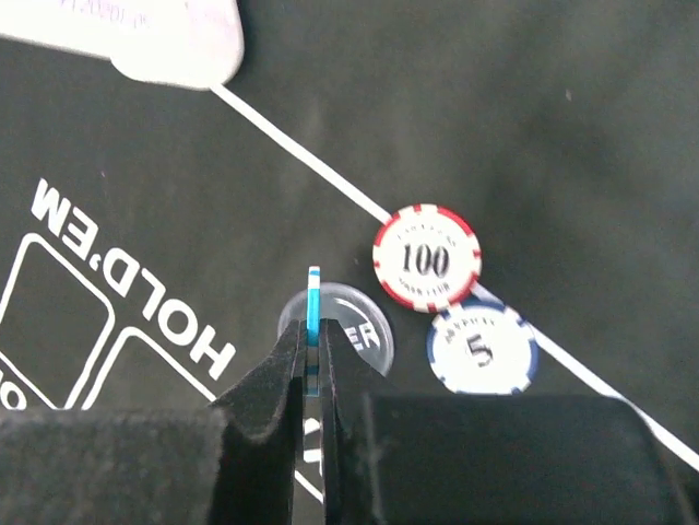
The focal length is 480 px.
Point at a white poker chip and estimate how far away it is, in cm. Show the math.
Position in the image: (427, 246)
Opposite edges: (389, 220), (465, 297)
Apparent span = √((465 - 389)² + (297 - 220)²) = 108 px
Real span ≈ 4.0 cm
Distance from the camera = focal length × real span / apparent span = 480 × 4.0 / 108 = 17.8 cm
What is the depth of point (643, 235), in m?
0.152
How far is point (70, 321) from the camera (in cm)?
26.1
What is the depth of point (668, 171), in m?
0.146
